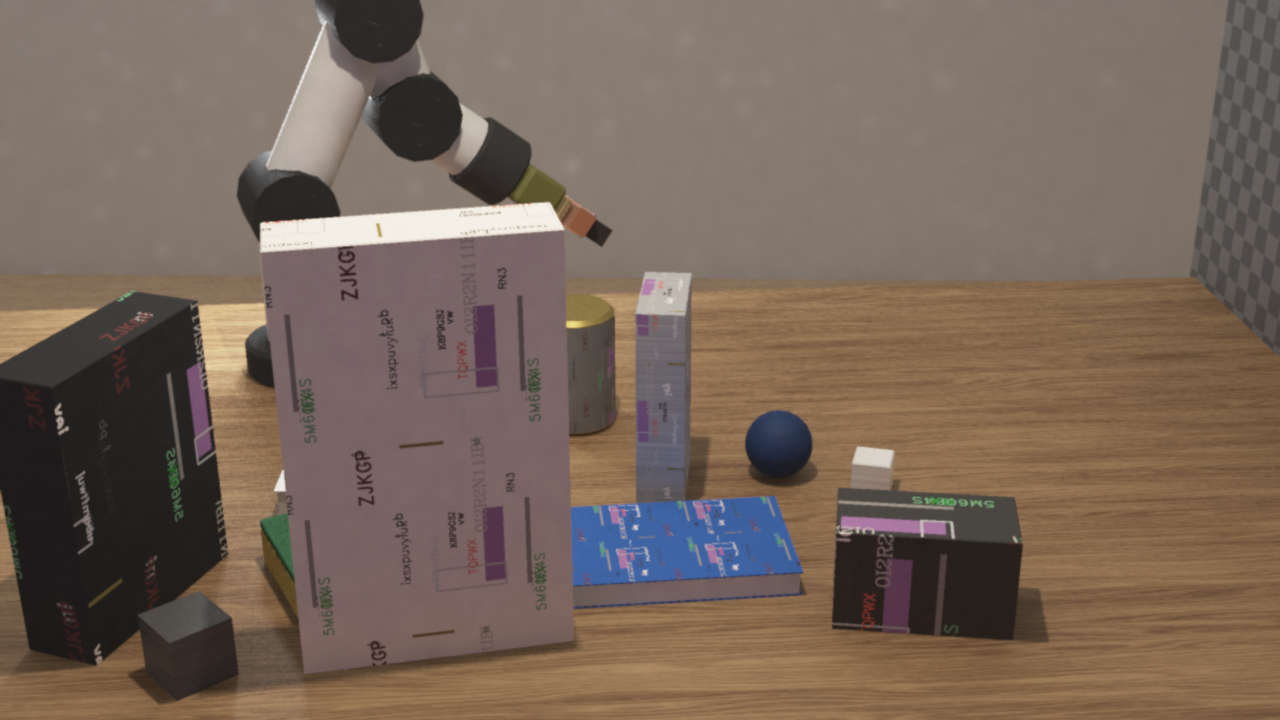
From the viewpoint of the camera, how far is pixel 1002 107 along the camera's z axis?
13.859 ft

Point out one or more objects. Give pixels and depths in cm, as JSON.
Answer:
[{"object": "box", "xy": [109, 473], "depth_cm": 110.8}]

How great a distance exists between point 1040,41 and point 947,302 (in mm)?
2620

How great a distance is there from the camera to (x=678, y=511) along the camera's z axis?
128.1 centimetres

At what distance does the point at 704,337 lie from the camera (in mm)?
1654

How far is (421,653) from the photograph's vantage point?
1.127 meters

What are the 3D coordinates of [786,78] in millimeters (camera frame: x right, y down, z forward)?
(378, -727, 4210)

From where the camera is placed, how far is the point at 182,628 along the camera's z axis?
3.558 ft

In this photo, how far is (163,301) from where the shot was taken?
1174mm

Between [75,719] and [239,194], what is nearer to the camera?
[75,719]

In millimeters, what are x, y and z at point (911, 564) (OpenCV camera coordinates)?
(189, 142, 1134)

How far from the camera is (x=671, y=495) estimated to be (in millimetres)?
1314

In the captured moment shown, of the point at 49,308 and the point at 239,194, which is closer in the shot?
the point at 239,194

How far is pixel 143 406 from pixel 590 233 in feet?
1.923

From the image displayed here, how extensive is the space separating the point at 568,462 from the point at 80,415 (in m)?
0.322

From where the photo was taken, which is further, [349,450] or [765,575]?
[765,575]

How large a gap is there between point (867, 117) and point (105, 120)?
6.578ft

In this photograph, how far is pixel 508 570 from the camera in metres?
1.116
